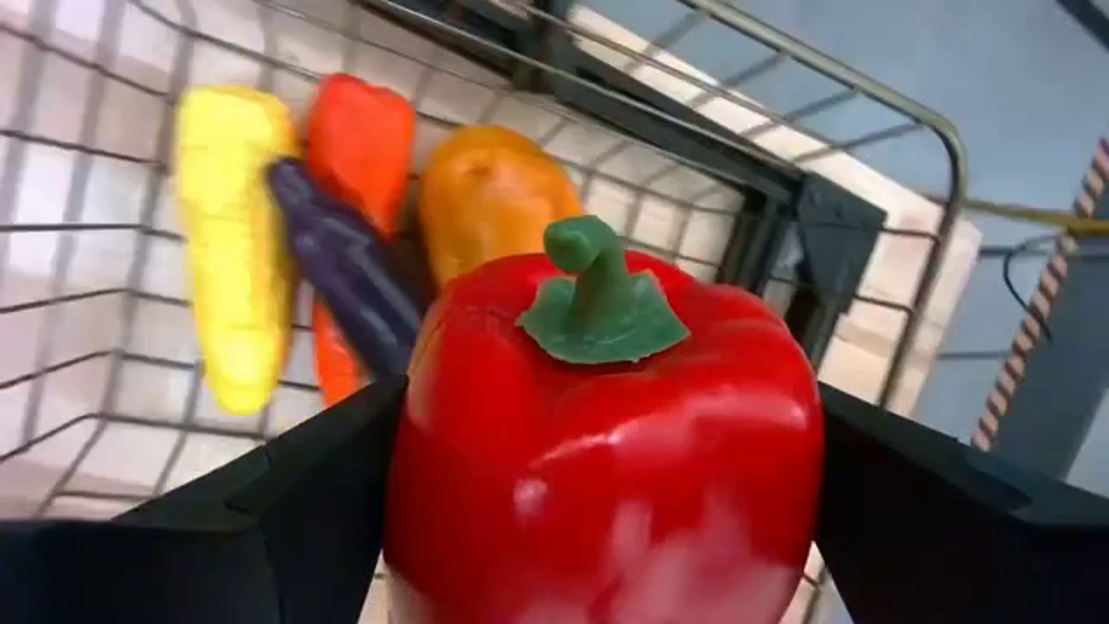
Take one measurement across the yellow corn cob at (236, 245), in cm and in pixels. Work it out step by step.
True size ~ 12.0 cm
Opposite edges: (236, 87), (236, 413)
Apparent size = 413 - 87 = 326 px
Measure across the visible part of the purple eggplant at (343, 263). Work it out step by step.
True size ~ 2.9 cm
Opposite edges: (311, 285), (381, 240)
Apparent size = sqrt((381 - 311)**2 + (285 - 240)**2) = 83 px
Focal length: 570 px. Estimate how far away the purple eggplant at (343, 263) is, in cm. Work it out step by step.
Distance = focal length * true size / apparent size = 570 * 2.9 / 83 = 19.9 cm
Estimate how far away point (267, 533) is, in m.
0.060
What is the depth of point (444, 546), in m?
0.076
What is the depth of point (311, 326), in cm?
24.4
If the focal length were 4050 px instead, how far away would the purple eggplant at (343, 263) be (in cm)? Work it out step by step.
Distance = focal length * true size / apparent size = 4050 * 2.9 / 83 = 141.5 cm
